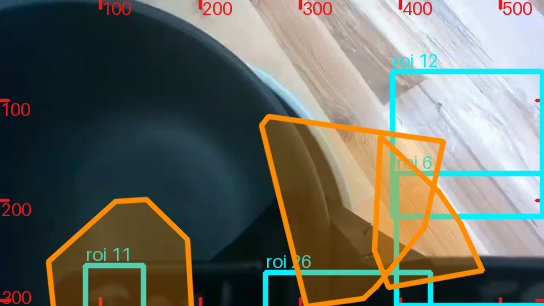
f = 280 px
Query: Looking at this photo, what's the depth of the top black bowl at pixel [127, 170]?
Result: 14.6 centimetres
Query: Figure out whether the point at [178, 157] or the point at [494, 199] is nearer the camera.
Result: the point at [178, 157]
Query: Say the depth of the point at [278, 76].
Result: 25.6 centimetres
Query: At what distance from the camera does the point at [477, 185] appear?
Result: 20.7 centimetres
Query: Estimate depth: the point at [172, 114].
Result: 14.0 centimetres
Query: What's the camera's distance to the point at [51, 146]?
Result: 14.2 centimetres
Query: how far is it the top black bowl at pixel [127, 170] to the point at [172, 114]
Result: 3.9 centimetres
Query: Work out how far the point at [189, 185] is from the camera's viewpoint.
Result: 14.3 centimetres
